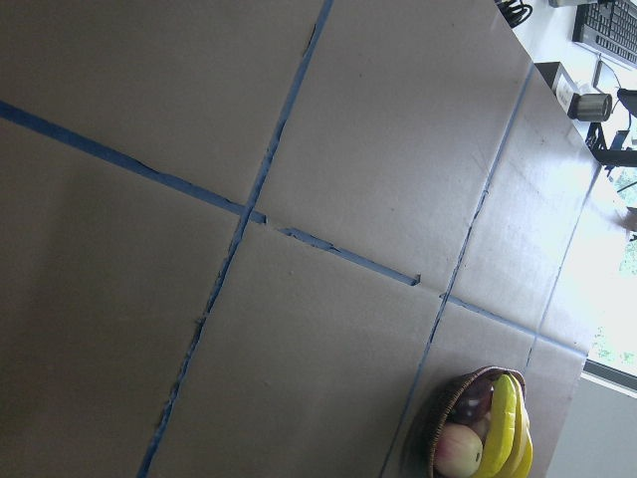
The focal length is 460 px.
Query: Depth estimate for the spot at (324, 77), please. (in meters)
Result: It's about 0.469m away.
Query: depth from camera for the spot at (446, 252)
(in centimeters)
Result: It's roughly 68.5cm from the lens.
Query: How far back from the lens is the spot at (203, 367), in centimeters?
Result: Roughly 44.4cm from the viewpoint.
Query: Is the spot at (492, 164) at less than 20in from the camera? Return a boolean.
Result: False
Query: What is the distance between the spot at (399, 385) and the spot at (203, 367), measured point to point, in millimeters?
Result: Close to 337mm.
